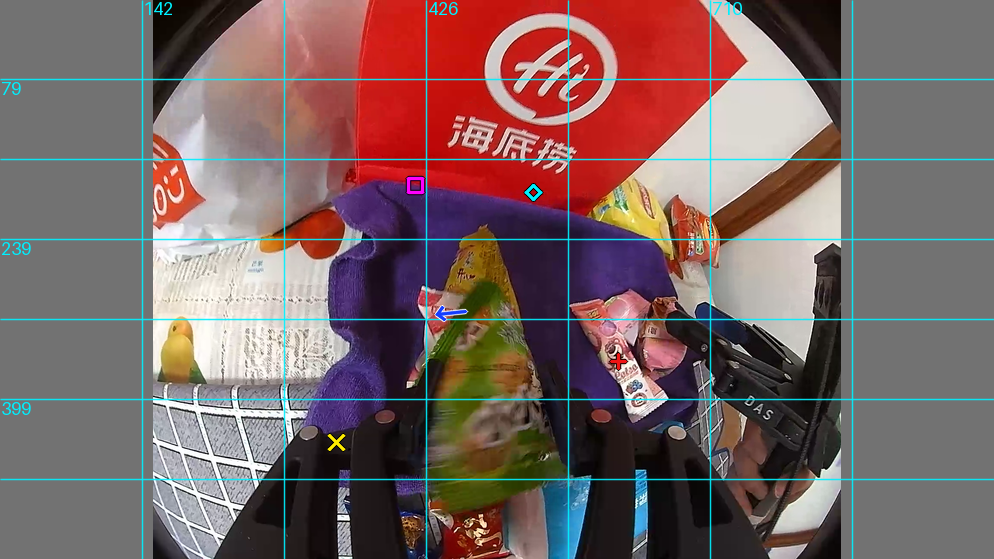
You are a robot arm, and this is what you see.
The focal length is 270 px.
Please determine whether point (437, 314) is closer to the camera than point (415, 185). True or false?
True.

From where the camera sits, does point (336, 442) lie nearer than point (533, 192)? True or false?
True.

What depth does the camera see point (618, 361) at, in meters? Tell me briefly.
Roughly 0.205 m.

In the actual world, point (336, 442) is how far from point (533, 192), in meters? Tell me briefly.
Best guess: 0.219 m.

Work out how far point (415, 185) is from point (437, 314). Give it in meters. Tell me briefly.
Straight line: 0.107 m.

